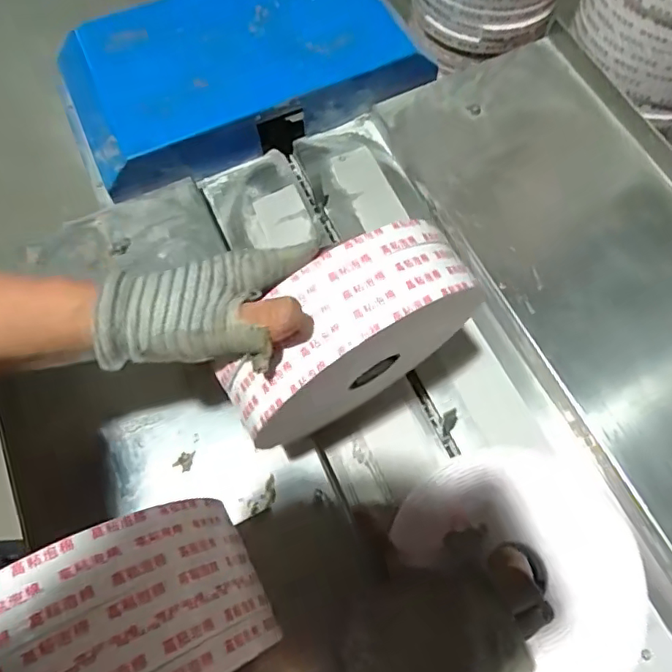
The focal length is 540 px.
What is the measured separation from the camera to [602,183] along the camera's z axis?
52.7 cm

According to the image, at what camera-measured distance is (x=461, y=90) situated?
0.57 meters

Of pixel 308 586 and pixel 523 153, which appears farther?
pixel 523 153

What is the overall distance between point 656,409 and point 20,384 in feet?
1.67

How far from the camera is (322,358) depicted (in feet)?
0.92

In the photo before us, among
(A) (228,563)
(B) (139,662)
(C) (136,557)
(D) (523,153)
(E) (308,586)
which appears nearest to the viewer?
(B) (139,662)

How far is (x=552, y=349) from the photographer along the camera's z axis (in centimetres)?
46.7

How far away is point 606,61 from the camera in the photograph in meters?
0.54

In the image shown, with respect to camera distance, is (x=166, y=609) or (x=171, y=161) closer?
(x=166, y=609)

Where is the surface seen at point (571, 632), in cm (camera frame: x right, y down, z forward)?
(15.8, 19.9, 36.6)

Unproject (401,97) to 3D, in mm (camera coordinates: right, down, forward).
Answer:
(68, -248, 563)

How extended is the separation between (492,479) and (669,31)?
428 millimetres

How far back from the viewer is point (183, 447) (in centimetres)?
43.2

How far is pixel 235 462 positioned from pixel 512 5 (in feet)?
1.86

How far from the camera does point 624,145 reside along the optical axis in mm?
530

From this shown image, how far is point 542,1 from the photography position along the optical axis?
0.61 metres

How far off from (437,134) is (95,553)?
0.47 meters

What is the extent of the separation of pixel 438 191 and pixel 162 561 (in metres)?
0.41

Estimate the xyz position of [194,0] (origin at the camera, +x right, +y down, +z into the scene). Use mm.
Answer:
(-151, -357, 573)

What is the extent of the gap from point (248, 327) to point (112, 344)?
0.08 meters

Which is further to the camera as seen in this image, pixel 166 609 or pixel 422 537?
pixel 422 537

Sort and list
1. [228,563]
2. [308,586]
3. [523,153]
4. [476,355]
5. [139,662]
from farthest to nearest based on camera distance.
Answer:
1. [523,153]
2. [476,355]
3. [308,586]
4. [228,563]
5. [139,662]

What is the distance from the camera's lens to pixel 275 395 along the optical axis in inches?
11.62
